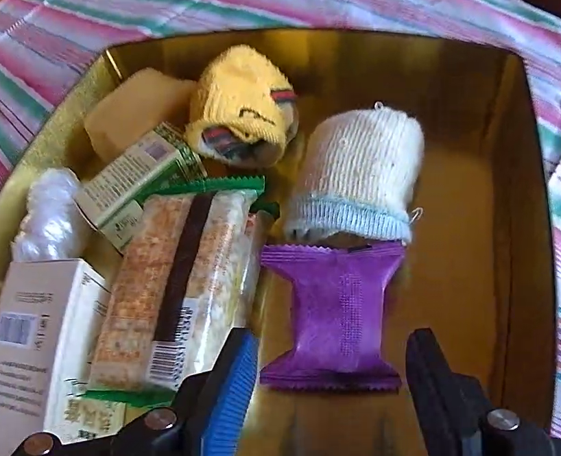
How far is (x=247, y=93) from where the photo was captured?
218mm

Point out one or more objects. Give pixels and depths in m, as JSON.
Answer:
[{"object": "gold tin", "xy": [532, 187], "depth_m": 0.160}, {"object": "yellow sock roll", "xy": [244, 115], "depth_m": 0.212}, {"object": "purple packet", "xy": [337, 317], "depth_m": 0.154}, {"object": "white sock roll", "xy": [361, 180], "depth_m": 0.179}, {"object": "plastic bag wad", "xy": [49, 218], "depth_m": 0.213}, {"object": "green carton", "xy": [141, 173], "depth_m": 0.217}]

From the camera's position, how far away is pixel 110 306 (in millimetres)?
163

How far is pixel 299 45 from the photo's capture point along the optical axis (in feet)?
0.776

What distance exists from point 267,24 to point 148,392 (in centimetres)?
29.8

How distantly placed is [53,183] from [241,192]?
4.90 inches

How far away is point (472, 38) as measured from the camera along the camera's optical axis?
0.272 metres

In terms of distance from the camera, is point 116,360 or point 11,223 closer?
point 116,360

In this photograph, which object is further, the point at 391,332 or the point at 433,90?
the point at 433,90

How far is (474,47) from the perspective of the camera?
0.194 meters

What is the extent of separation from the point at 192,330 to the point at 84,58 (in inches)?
13.38

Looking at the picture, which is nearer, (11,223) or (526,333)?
(526,333)

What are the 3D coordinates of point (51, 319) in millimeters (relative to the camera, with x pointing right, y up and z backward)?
(-95, -37, -152)

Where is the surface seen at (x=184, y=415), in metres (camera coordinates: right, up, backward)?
(-0.021, -0.039, -0.080)

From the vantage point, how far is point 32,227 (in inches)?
8.25

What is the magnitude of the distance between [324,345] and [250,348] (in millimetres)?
48

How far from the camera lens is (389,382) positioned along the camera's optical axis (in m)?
0.160

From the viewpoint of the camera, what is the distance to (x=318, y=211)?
0.177 meters
